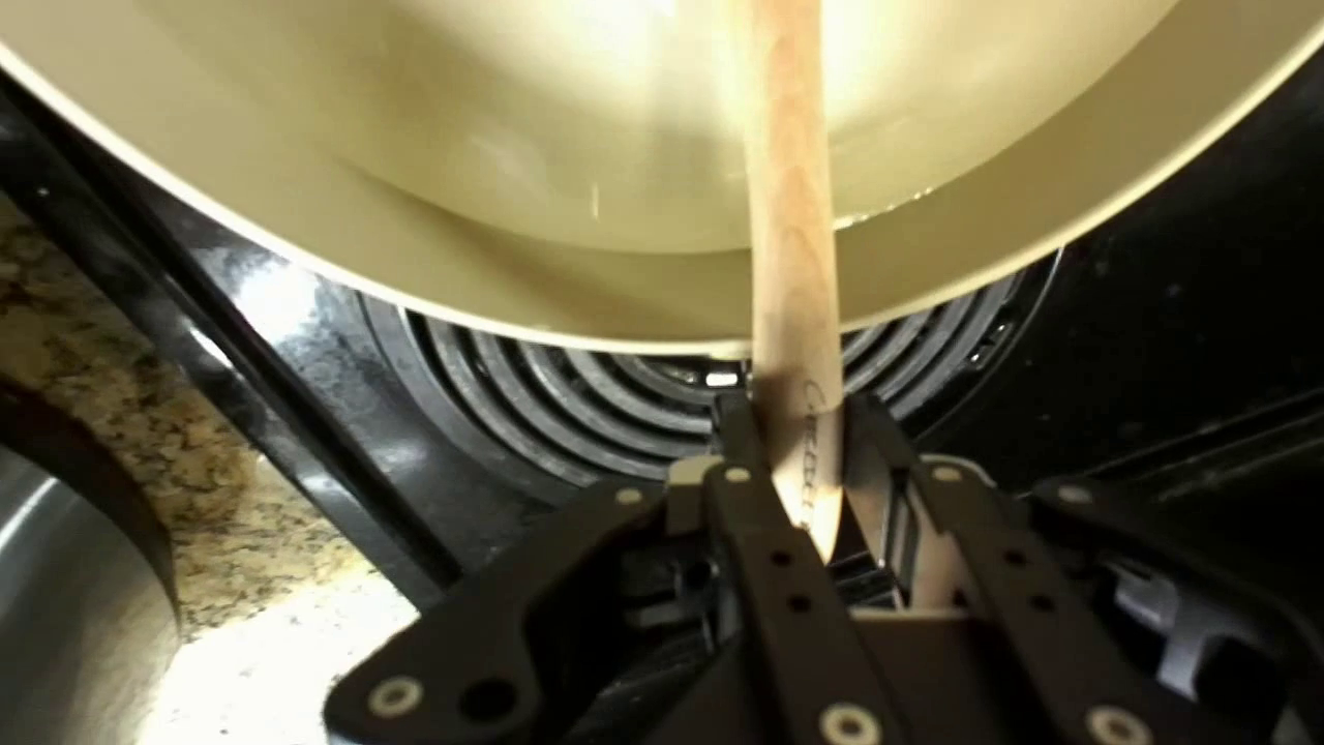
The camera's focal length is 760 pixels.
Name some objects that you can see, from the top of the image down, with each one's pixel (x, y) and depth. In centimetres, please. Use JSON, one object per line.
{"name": "cream-colored pot", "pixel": [566, 172], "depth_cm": 18.4}
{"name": "black electric stove", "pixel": [1180, 329], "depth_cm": 28.3}

